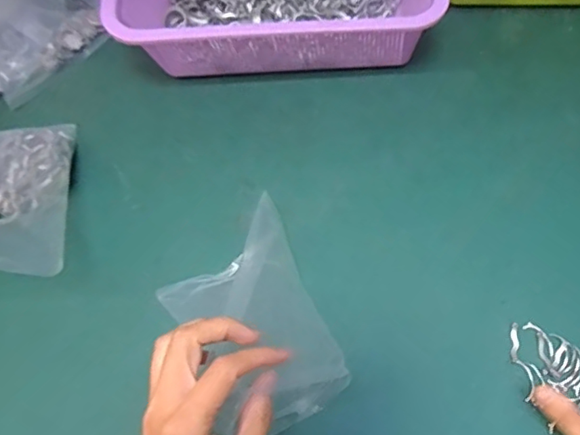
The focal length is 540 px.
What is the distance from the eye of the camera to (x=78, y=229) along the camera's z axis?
0.509 meters

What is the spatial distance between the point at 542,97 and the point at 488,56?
0.072 metres

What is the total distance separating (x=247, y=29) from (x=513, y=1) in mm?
280

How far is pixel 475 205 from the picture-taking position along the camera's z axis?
465mm

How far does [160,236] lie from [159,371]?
0.214 metres

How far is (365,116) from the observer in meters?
0.522

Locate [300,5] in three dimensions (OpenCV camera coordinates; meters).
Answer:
(0.017, -0.213, 0.581)

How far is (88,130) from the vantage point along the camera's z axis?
0.571 m

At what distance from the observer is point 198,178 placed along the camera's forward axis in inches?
20.50

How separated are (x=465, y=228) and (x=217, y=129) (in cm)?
25.3

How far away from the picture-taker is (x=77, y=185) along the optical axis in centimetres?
53.2

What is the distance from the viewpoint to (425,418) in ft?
1.249

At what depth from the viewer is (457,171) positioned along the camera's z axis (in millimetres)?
486

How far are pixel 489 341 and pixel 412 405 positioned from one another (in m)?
0.080

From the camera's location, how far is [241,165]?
1.698ft

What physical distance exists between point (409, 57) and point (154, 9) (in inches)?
9.75

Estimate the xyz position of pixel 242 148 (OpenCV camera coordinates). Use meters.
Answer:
(-0.039, -0.062, 0.529)

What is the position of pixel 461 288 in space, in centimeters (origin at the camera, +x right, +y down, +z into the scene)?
(14.2, 5.9, 42.5)
